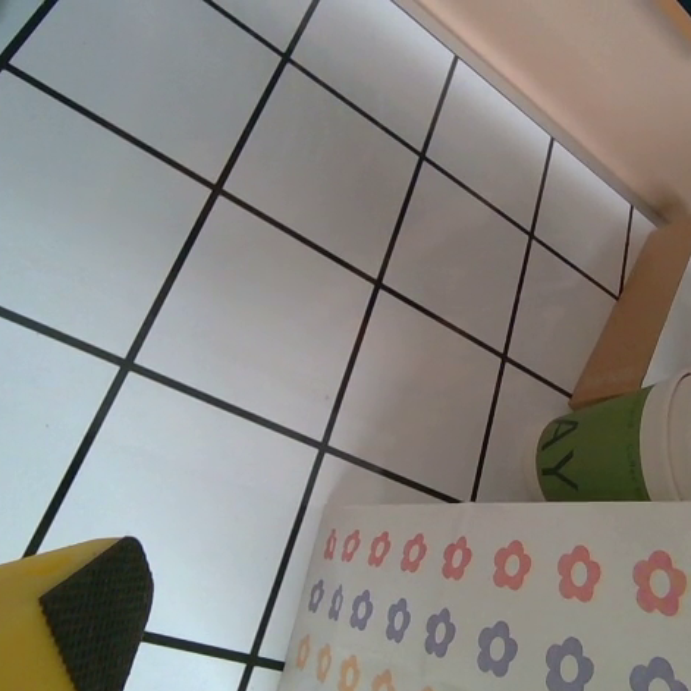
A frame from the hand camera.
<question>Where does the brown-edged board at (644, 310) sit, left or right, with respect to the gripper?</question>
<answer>right</answer>
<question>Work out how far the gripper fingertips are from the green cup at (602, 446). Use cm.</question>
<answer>23.9 cm</answer>
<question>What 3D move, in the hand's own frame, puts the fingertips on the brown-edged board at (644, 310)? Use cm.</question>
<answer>right by 16.0 cm, down by 8.6 cm, forward by 32.6 cm</answer>
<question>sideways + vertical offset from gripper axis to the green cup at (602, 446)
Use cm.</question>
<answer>right by 9.5 cm, down by 11.1 cm</answer>
